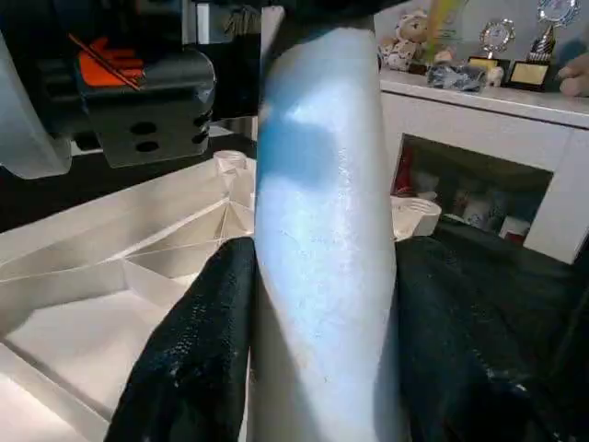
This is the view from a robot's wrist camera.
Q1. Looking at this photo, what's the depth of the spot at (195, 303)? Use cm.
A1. Around 7.5 cm.

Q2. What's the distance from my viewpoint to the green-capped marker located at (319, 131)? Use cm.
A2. The camera can't see the green-capped marker from here.

